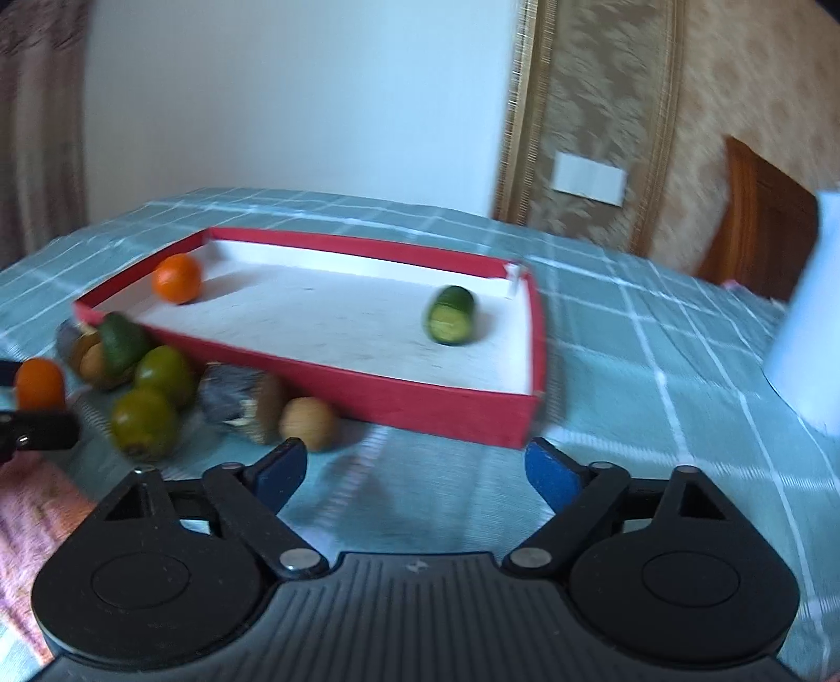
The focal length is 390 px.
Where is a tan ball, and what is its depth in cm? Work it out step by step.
Position in the image: (308, 415)
Edges: (283, 409), (334, 435)
Span in pixels = sqrt((334 - 283)^2 + (435 - 409)^2) = 57 px
Physical span: about 2.6 cm
Distance = focal length * physical span / span in pixels = 390 * 2.6 / 57 = 17.8 cm
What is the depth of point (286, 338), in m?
0.254
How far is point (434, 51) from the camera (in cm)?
70.1
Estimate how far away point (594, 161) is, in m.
0.743
